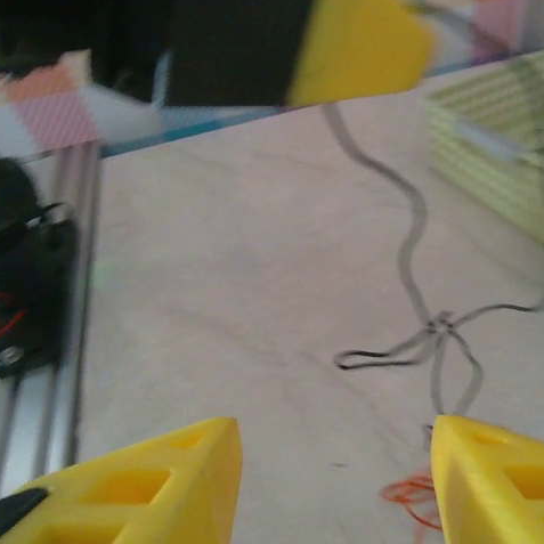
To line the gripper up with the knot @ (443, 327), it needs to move 8.6 cm right.
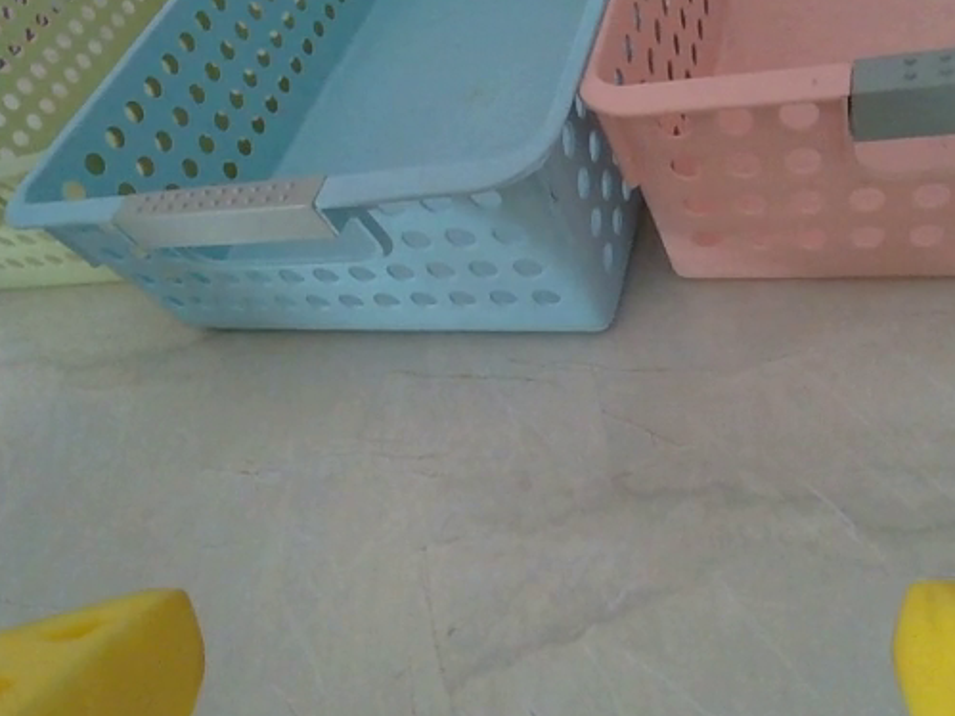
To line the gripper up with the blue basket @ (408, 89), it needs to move 6.4 cm left.
